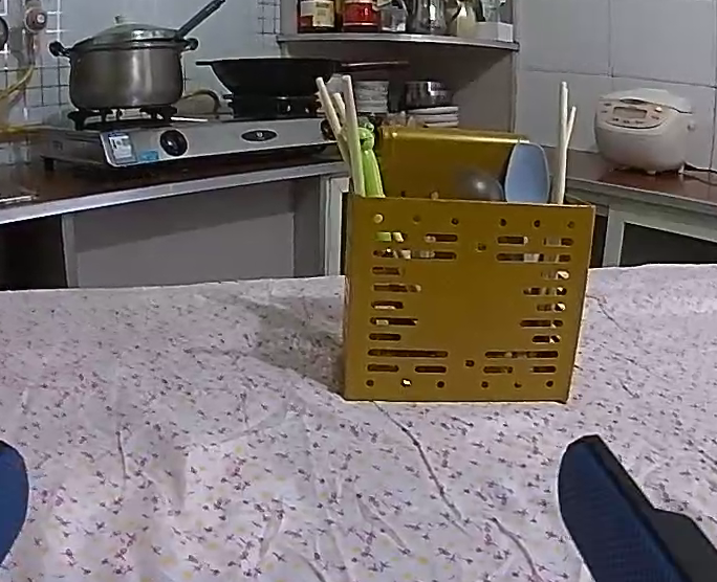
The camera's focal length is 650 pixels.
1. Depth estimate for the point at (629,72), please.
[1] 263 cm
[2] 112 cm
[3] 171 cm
[3]
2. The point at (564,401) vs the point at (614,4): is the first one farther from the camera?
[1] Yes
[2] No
[2]
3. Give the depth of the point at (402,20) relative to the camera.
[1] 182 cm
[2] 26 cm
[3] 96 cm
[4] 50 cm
[1]
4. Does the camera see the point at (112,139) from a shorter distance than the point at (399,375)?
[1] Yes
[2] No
[2]
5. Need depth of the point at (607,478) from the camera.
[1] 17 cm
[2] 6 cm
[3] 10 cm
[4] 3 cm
[3]
